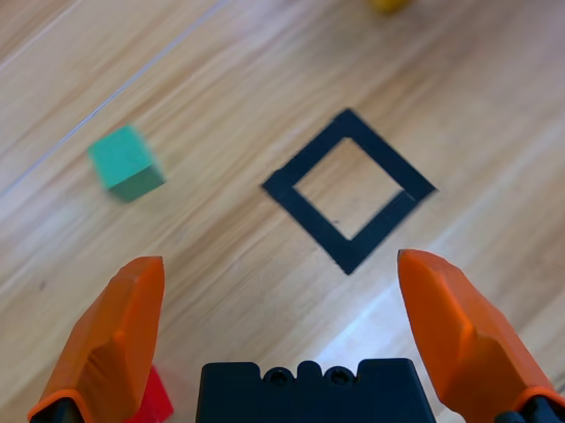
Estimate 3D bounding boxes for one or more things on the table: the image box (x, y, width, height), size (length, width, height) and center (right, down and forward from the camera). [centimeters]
1. green cube: [88, 126, 78, 76]; [4.4, 4.3, 4.1]; [-12.1, -3.6, 32.6] cm

